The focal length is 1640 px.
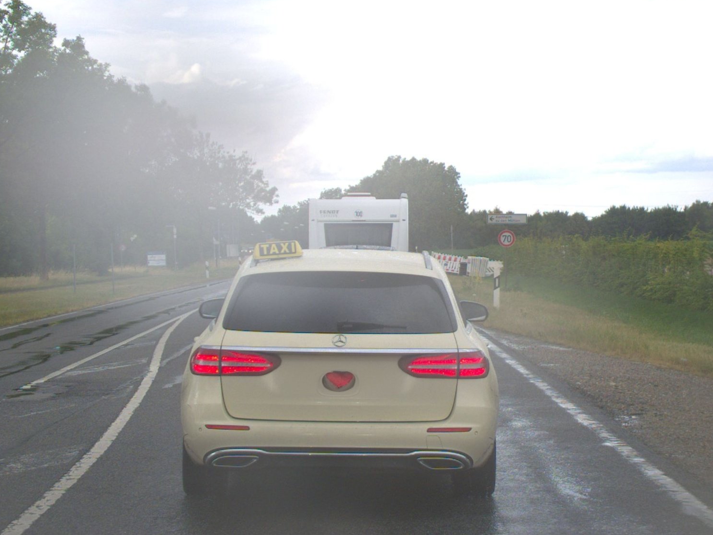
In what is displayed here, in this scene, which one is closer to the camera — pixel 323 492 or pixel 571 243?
pixel 323 492

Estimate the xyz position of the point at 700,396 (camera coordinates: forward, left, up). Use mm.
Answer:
(18035, -3781, -1414)

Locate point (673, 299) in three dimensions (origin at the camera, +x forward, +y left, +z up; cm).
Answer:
(4214, -815, -82)

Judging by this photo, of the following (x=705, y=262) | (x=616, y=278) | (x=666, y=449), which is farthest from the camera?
(x=616, y=278)

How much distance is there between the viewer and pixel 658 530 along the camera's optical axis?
8657 millimetres

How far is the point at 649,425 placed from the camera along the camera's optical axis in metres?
14.4

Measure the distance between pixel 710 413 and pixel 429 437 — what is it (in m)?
8.03

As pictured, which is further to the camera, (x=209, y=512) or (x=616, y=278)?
(x=616, y=278)

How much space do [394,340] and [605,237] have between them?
46.0m

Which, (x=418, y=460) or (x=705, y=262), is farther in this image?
(x=705, y=262)

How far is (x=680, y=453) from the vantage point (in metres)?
12.3

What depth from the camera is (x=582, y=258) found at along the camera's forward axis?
6019cm

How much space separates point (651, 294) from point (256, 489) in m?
37.2

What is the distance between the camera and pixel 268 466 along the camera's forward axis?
8.57m

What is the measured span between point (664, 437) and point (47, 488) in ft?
18.0

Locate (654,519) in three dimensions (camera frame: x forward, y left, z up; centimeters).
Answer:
(909, -165, -139)

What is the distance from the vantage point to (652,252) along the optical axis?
45343 mm

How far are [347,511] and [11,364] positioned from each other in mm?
13406

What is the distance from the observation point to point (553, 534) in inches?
343

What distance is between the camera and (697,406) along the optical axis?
54.9 ft

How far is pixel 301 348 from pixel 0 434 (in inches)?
204

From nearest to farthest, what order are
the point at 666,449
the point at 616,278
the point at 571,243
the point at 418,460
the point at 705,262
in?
the point at 418,460 < the point at 666,449 < the point at 705,262 < the point at 616,278 < the point at 571,243

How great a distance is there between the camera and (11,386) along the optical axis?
18.1 metres
